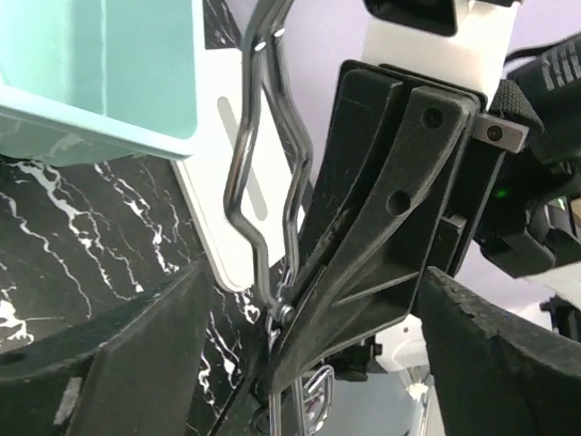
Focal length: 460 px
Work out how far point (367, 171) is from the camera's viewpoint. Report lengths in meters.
I'd say 0.178 meters.
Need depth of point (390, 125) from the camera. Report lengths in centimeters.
Estimated at 17.5 centimeters.
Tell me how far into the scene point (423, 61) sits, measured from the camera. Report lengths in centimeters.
It's 18.3 centimeters away.
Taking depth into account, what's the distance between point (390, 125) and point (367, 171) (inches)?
Roughly 0.8 inches in a straight line.
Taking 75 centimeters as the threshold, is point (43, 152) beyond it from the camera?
No.
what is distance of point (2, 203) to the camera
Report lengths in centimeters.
Maybe 36.6 centimeters.
